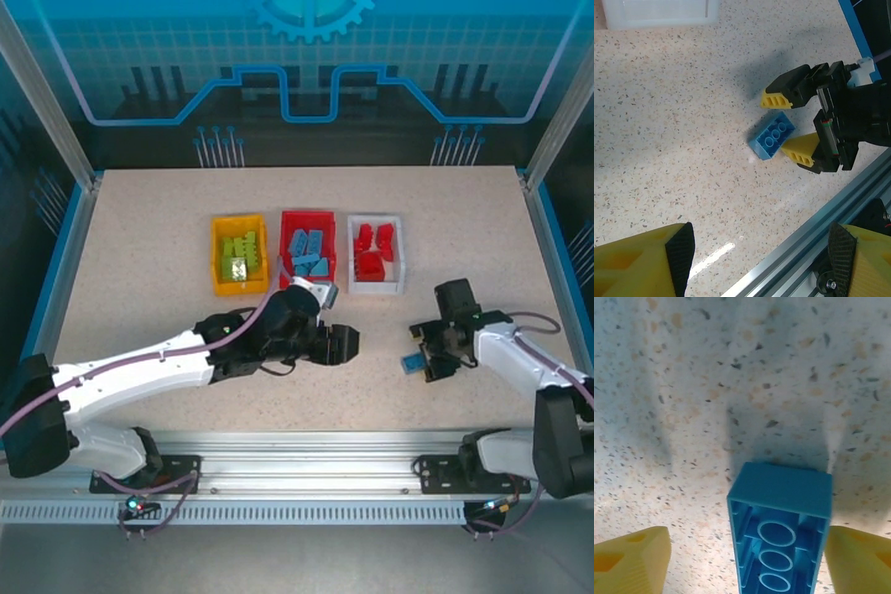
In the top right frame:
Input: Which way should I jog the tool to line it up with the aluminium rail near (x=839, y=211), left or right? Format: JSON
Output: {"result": "right"}
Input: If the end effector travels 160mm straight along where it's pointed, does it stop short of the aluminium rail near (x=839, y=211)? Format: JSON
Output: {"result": true}
